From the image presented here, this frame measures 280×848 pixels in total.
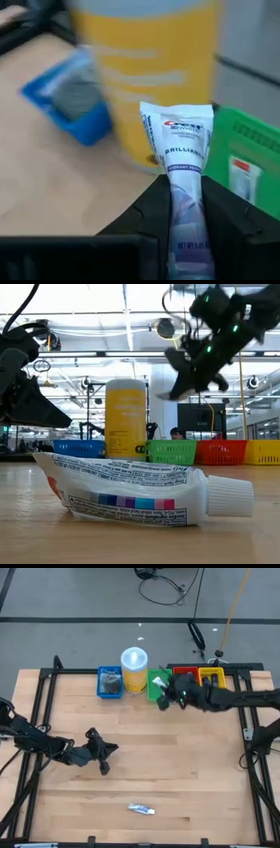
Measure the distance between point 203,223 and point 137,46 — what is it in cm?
10.9

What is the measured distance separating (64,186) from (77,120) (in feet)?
0.255

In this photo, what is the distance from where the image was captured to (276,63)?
5.775 ft

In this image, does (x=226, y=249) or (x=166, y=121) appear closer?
(x=226, y=249)

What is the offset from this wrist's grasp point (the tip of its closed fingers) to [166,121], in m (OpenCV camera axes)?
(-0.006, -0.028, 0.007)

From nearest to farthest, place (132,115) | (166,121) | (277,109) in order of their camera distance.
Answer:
(166,121)
(132,115)
(277,109)

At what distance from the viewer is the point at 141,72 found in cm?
16.5

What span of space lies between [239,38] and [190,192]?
221.1cm

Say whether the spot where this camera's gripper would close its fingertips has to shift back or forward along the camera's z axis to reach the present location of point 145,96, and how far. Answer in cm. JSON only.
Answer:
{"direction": "forward", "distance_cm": 7.6}

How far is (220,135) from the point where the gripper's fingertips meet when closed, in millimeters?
175

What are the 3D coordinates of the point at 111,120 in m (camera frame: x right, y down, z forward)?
(-0.035, -0.024, 0.320)

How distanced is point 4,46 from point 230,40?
1891mm

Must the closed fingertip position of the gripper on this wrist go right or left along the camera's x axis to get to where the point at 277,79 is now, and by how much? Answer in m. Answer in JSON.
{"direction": "right", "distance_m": 0.911}

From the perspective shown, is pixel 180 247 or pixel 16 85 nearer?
pixel 180 247

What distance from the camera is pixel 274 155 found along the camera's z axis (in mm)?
250

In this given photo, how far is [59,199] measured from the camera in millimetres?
290

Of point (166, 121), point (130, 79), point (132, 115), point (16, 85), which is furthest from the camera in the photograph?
point (16, 85)

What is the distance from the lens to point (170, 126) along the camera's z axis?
0.113 m

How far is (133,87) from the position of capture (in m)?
0.178

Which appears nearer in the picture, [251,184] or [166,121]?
[166,121]

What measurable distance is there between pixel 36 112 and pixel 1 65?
0.511ft

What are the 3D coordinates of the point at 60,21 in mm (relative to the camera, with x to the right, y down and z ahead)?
(-155, -232, 511)

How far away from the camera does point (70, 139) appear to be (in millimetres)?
341

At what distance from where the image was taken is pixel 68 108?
0.303 meters

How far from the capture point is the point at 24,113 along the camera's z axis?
1.253ft

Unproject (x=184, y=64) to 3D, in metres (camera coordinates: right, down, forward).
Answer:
(0.029, -0.049, 0.164)

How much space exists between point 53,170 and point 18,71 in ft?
0.742
